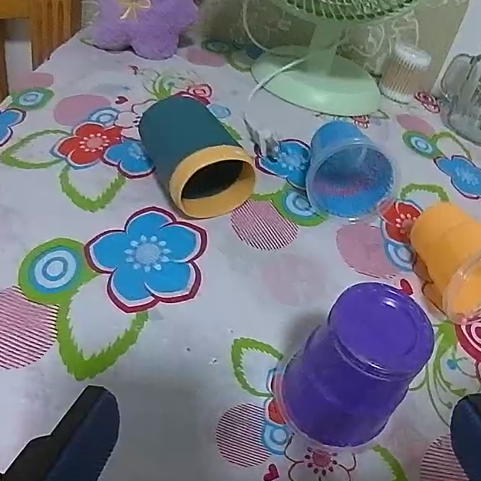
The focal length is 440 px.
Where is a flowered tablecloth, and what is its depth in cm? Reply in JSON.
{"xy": [162, 357], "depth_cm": 25.4}
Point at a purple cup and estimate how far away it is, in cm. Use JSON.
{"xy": [353, 368], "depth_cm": 19.5}
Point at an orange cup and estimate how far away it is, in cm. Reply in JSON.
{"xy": [464, 263], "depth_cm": 28.9}
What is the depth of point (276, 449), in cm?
23.3
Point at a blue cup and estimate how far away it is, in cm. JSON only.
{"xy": [345, 181], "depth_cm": 39.6}
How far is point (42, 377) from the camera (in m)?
0.22
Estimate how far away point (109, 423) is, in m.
0.11
